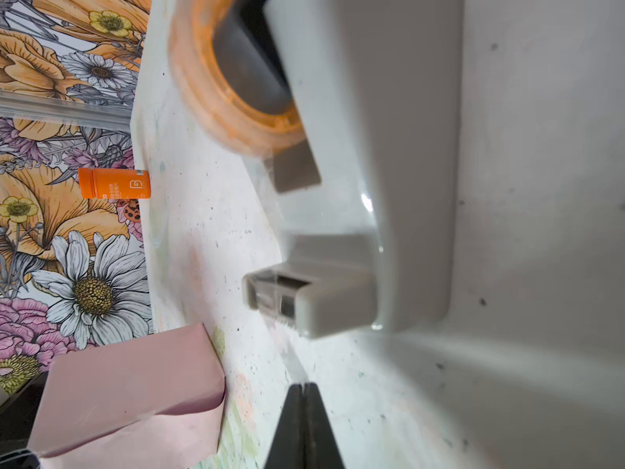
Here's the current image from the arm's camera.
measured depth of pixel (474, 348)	7.2 cm
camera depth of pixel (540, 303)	6.0 cm
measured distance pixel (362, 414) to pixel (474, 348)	5.9 cm
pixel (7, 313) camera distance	58.9 cm
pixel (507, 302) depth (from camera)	6.5 cm
